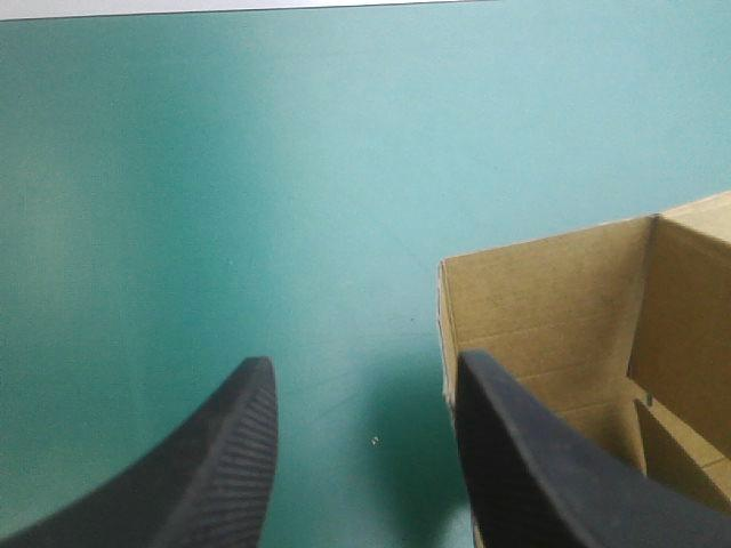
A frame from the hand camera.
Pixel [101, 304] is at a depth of 41 cm.
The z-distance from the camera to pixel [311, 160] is 47 cm.
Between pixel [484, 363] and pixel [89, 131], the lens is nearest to pixel [484, 363].
